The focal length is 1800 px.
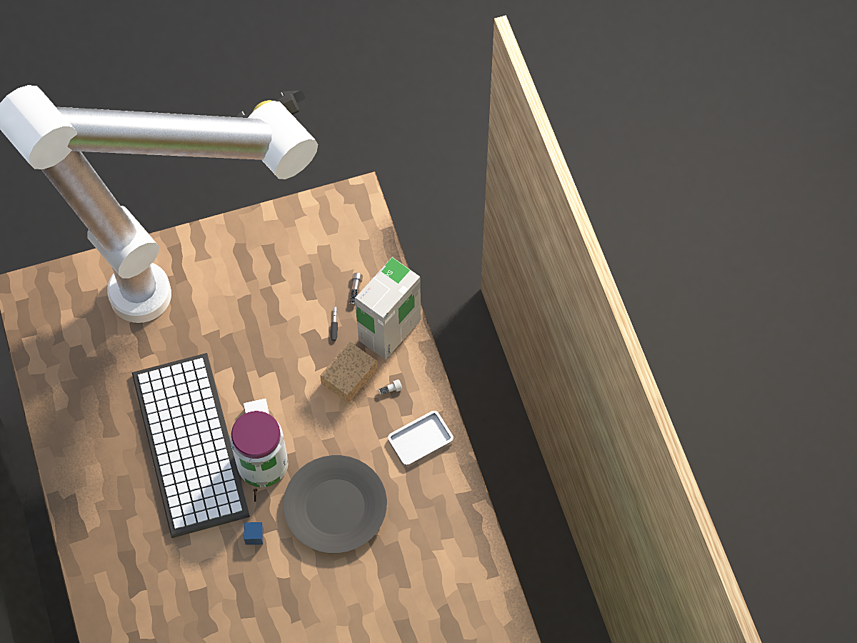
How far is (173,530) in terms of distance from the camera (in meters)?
2.897

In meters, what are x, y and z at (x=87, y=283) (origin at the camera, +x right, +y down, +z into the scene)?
(-0.589, -0.065, 3.108)

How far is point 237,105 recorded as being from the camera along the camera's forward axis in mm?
3988

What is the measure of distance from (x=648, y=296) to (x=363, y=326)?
0.976 meters

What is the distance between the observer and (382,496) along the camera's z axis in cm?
291.8

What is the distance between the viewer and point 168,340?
3.060 metres

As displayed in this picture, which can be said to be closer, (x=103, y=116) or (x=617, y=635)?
(x=103, y=116)

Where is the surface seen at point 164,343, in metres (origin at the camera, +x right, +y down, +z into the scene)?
(-0.448, 0.037, 3.058)

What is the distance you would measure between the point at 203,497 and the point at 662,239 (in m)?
1.340

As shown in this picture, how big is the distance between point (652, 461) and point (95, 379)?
3.150 feet

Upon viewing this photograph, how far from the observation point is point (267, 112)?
105.78 inches

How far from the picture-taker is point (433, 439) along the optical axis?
117.20 inches

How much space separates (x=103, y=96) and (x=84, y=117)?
4.929 ft

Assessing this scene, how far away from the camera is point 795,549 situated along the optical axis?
353.4cm

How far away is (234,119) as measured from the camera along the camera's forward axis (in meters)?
2.657

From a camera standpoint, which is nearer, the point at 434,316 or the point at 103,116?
the point at 103,116

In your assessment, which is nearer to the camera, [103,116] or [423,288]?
[103,116]
